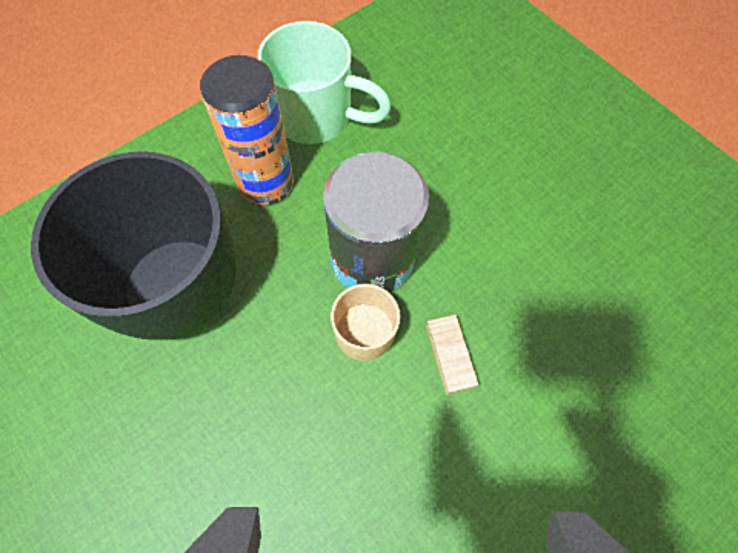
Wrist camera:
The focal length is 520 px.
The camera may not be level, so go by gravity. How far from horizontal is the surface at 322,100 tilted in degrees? 90
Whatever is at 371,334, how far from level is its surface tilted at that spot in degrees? 0
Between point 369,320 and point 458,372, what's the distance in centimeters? 8.5
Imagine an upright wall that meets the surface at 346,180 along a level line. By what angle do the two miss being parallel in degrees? 90
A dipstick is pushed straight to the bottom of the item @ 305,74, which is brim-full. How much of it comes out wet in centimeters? 6.9
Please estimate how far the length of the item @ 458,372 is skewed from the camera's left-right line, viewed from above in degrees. 76
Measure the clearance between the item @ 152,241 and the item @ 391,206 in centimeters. 7.1
